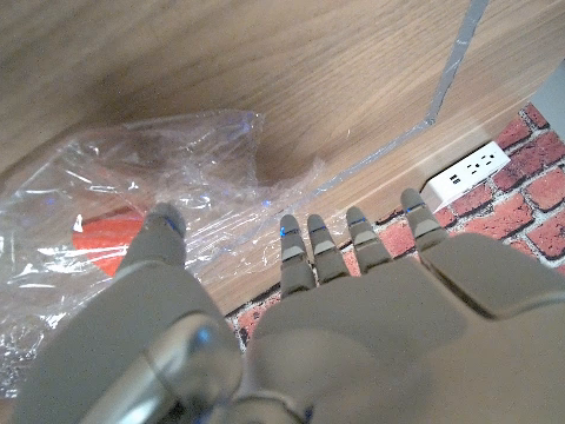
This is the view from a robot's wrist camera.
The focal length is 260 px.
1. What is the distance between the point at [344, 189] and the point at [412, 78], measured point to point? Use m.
0.131
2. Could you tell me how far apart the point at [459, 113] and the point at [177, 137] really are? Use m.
0.302
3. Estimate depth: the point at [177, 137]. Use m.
0.130
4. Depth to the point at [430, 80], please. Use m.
0.204
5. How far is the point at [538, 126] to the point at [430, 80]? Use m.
0.514
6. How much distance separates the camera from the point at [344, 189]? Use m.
0.300
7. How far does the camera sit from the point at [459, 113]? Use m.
0.282
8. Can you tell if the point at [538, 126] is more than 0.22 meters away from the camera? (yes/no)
yes
